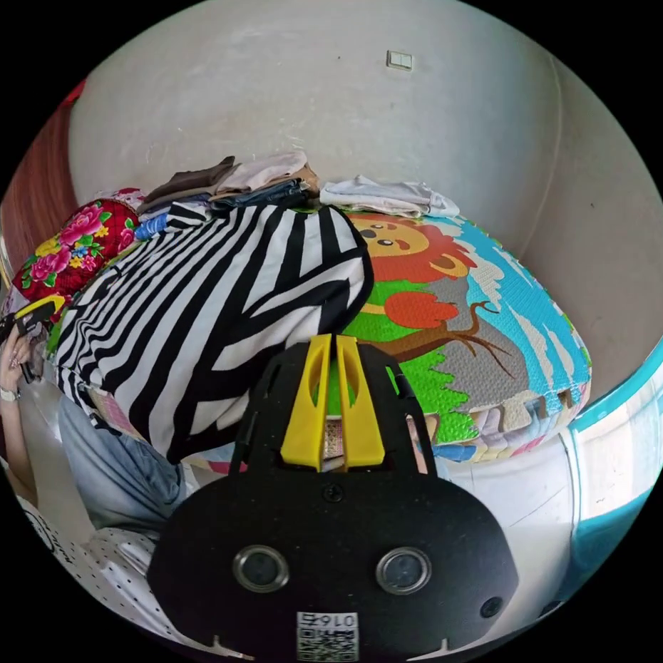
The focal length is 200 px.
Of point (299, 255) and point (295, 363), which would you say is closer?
point (295, 363)

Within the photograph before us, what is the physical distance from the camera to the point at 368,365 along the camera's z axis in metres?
0.093

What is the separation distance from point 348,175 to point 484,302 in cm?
103.3

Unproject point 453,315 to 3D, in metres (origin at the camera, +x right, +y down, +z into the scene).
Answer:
(0.188, -0.026, 0.276)

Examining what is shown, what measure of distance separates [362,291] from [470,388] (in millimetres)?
197

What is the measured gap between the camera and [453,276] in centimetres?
35.2

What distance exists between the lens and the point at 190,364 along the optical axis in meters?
0.216

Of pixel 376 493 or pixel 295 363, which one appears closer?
pixel 376 493

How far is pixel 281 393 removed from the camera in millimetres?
79

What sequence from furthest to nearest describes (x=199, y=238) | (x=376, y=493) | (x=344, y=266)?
(x=199, y=238) → (x=344, y=266) → (x=376, y=493)

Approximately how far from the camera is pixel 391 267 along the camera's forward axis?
1.208ft

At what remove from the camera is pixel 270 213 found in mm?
498

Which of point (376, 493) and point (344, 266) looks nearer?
point (376, 493)

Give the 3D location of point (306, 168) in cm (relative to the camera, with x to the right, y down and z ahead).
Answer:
(-11.2, -73.8, 74.0)

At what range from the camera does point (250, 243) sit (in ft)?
1.399

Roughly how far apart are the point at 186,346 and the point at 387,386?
0.884 ft

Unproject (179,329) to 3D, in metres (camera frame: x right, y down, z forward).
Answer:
(-0.232, -0.006, 0.257)

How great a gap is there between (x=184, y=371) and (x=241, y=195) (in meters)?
0.704

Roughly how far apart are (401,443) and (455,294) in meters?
0.333

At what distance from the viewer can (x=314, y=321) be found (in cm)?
24.3

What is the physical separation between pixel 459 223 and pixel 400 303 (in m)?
0.641

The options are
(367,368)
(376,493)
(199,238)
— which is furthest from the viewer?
(199,238)

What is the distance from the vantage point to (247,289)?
0.312 metres
